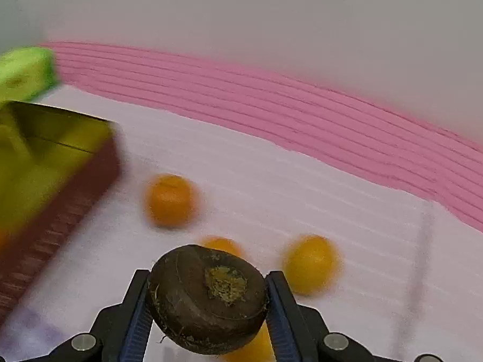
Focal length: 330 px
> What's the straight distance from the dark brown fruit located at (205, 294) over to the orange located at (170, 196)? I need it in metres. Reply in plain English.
Straight line: 0.143 m.
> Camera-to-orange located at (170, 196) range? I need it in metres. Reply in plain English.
Looks like 0.234 m.
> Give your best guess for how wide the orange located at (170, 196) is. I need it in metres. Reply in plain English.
I'd put it at 0.037 m.
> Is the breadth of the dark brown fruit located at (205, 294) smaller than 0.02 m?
No.
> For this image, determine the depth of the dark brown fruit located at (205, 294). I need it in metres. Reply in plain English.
0.097 m from the camera.
